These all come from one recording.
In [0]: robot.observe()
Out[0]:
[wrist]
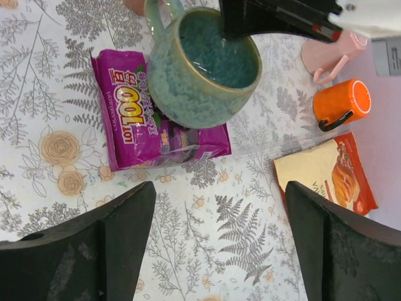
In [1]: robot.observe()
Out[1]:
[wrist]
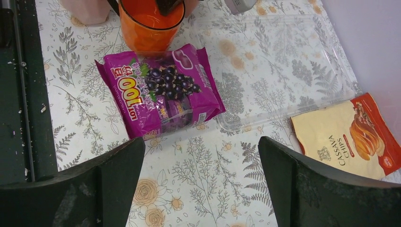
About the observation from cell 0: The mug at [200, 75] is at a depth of 8.8 in.
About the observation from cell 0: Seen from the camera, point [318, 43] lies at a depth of 21.5 in.
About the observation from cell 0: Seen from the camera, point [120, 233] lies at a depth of 4.0 in.
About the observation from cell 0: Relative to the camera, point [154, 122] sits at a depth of 11.8 in.
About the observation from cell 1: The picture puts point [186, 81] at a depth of 12.0 in.
